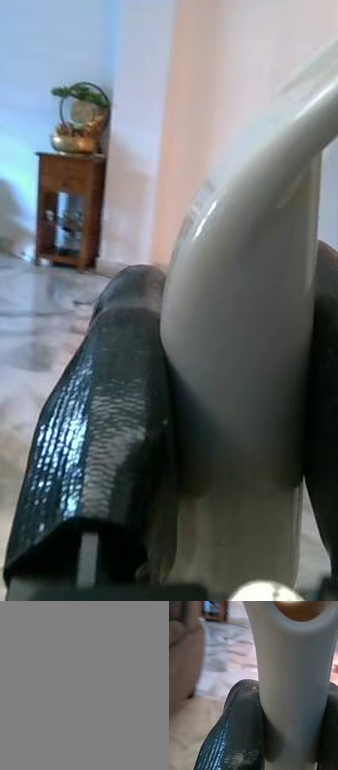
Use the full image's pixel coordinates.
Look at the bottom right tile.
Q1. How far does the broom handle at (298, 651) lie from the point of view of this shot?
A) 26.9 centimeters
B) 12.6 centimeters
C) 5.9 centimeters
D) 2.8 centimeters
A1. C

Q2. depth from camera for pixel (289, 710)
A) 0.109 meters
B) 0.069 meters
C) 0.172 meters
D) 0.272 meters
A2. B

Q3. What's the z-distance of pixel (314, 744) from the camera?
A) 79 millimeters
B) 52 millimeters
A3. A

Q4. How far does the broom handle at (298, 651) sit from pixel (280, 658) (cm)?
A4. 0.5 centimeters

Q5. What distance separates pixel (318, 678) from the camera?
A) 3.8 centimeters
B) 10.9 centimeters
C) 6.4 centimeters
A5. C

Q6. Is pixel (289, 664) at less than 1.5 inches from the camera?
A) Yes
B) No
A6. B

